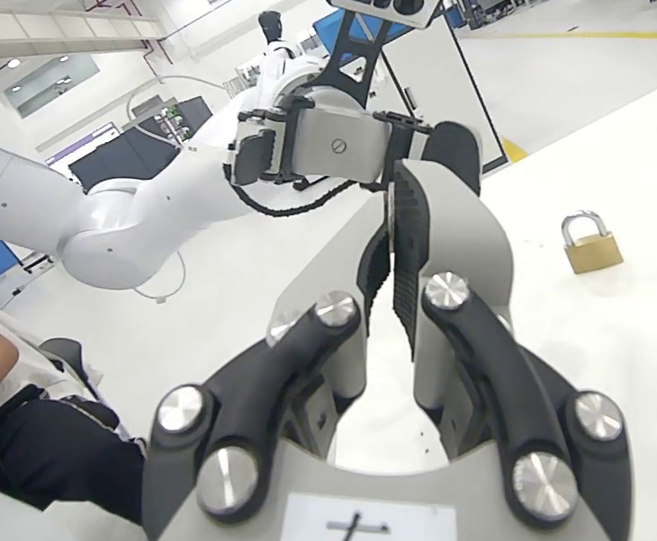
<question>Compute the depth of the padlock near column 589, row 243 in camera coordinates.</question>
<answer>37 cm</answer>
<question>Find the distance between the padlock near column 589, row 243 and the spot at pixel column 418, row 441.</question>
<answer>23 cm</answer>
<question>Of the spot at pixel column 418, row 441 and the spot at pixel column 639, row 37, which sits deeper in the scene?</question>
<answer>The spot at pixel column 639, row 37</answer>
